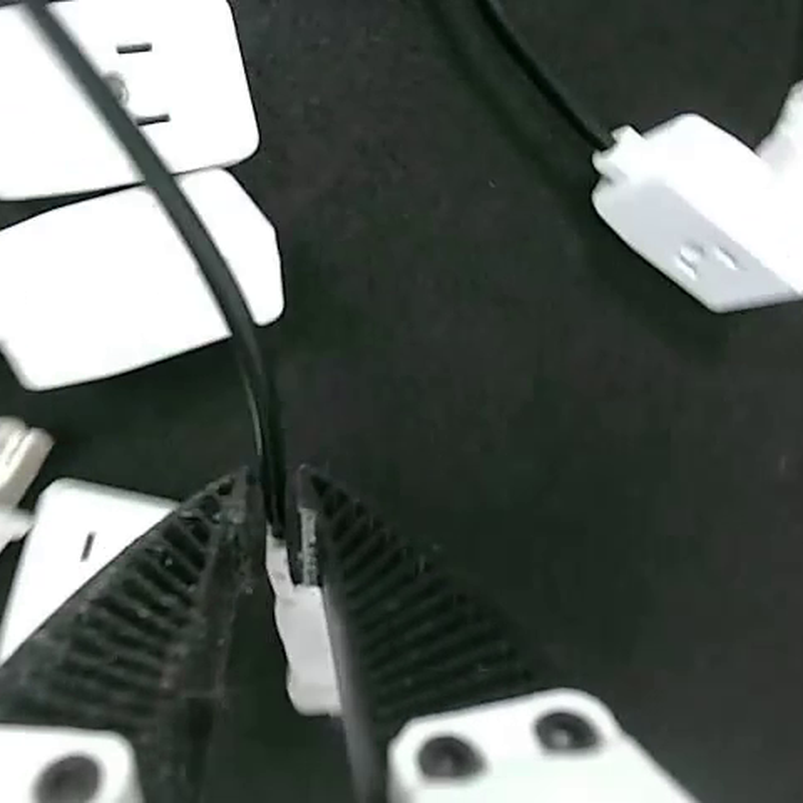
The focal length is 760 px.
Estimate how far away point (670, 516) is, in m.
0.200
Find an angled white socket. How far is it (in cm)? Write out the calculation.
Position in the image: (723, 208)
Endpoints: (705, 119), (754, 306)
Size in pixels = sqrt((754 - 705)^2 + (306 - 119)^2) = 193 px
Actual size ≈ 4.6 cm
Distance = focal length * actual size / size in pixels = 760 * 4.6 / 193 = 18.1 cm
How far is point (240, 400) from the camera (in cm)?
16.5
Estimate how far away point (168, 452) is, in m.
0.162
